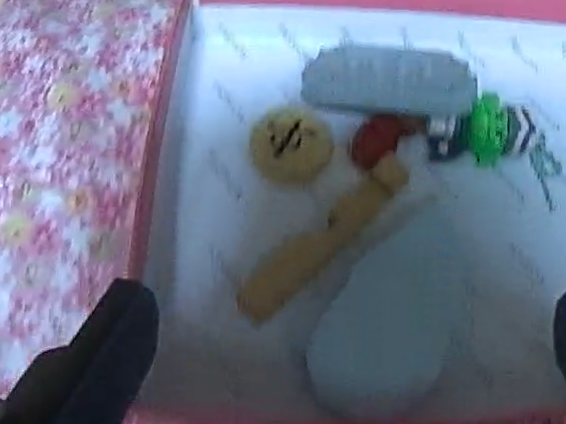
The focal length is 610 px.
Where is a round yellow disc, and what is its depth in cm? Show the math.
Pixel: (290, 144)
Endpoints: (249, 146), (334, 146)
Span in the image = 334 - 249 = 85 px
Actual span: about 3.1 cm
Distance from the camera = focal length * actual span / span in the image = 610 * 3.1 / 85 = 22.2 cm
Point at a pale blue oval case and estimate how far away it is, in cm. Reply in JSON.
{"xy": [388, 328], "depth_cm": 17.8}
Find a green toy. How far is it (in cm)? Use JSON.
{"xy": [485, 129], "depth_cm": 22.6}
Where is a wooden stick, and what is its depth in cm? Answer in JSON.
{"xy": [323, 243], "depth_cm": 19.6}
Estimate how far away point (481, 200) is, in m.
0.226
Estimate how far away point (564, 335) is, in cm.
10.5
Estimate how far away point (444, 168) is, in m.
0.233
